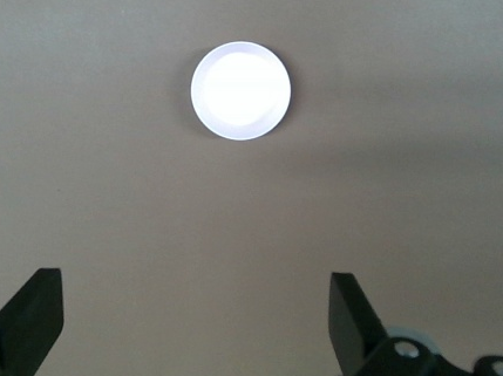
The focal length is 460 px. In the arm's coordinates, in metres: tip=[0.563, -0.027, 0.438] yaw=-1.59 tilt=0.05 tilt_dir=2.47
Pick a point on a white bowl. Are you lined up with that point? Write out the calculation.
White bowl: pixel (240, 90)
Where the gripper would land: (227, 132)
Offset right in the picture ≈ 0.017 m
Offset up in the picture ≈ 0.053 m
Picture right, in the arm's axes = (cos(yaw), sin(yaw)) = (cos(-1.59), sin(-1.59)) = (-0.019, -1.000)
Picture up, in the arm's axes = (-sin(yaw), cos(yaw)) = (1.000, -0.019)
Move = offset right × picture right + offset up × picture up = 0.017 × (-0.019, -1.000) + 0.053 × (1.000, -0.019) = (0.053, -0.018) m
Goal = tip + move = (0.563, -0.027) + (0.053, -0.018) = (0.616, -0.045) m
Distance to move = √(0.053² + (-0.018)²) = 0.056 m
Lined up (within 0.02 m)? 0.056 ≥ 0.02, so no
